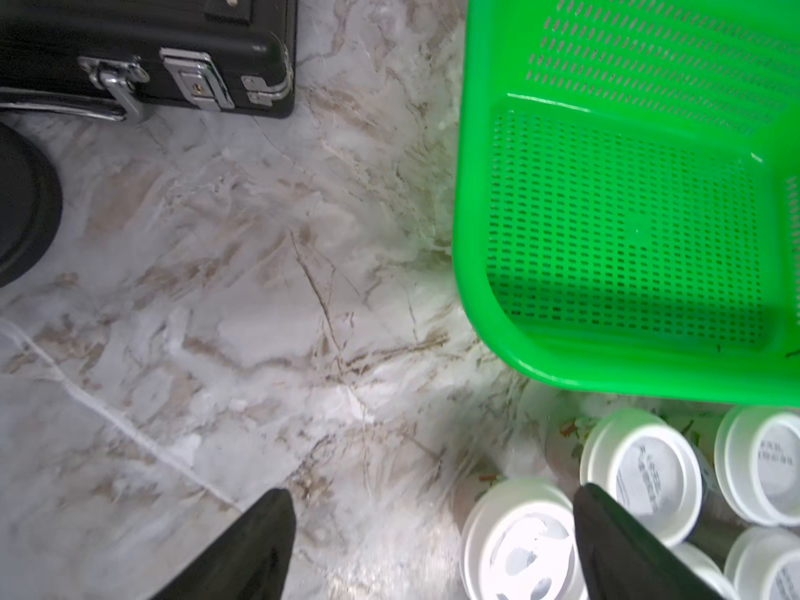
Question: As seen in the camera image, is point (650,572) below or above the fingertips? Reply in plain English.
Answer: In the camera image, point (650,572) is below the fingertips.

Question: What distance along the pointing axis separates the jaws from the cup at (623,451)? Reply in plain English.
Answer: The cup at (623,451): 2.8 inches.

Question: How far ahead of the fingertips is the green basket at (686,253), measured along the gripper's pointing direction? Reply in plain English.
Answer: I'd say 9.0 inches.

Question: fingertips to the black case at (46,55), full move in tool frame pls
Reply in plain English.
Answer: 8.7 inches left, 4.9 inches up and 6.8 inches forward from the fingertips.

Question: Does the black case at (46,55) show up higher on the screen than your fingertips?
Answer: Yes.

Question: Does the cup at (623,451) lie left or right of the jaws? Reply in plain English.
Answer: Right, that's it.

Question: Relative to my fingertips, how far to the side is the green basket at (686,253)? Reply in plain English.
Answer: About 9.0 inches right.

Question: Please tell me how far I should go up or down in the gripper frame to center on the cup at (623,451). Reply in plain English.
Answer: The TCP, moving up or down in gripper coordinates to center on the cup at (623,451), needs to go 2.4 inches down.

